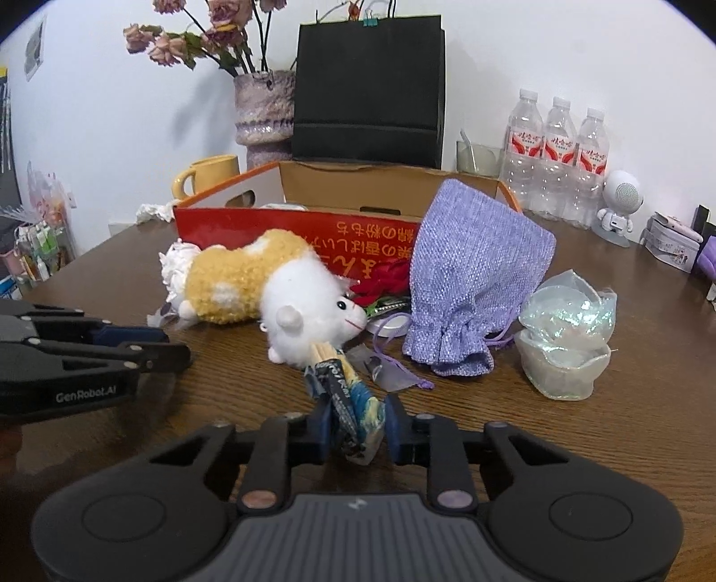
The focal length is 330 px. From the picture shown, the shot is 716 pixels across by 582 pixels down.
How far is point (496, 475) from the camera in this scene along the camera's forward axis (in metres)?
0.072

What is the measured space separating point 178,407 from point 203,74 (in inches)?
33.02

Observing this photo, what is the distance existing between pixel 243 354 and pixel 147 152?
0.968 m

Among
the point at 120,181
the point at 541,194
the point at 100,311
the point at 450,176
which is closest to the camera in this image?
the point at 100,311

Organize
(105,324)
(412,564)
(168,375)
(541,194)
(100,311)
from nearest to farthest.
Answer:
1. (412,564)
2. (105,324)
3. (168,375)
4. (100,311)
5. (541,194)

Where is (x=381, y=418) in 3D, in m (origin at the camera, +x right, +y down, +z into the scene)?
(0.009, 0.038, 0.129)

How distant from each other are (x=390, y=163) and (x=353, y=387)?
1.502 feet

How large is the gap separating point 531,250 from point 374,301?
0.116 metres

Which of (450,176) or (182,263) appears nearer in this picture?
(182,263)

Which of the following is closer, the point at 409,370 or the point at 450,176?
the point at 409,370

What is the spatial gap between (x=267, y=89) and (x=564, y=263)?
22.15 inches

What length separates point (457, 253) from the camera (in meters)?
0.191

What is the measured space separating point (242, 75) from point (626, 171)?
73.7 centimetres

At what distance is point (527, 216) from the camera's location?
0.508m

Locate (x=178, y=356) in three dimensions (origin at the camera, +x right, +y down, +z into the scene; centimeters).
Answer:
(-11.7, 2.2, 19.2)

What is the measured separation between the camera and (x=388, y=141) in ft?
1.564

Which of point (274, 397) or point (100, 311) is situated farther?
point (100, 311)

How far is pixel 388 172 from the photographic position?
1.379 ft

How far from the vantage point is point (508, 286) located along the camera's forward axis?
7.88 inches

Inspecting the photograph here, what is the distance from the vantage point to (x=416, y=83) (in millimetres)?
404

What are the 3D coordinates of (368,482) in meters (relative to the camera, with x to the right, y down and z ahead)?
(0.004, 0.077, 0.148)

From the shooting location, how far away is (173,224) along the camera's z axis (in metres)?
0.456

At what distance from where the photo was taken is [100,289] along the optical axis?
298mm
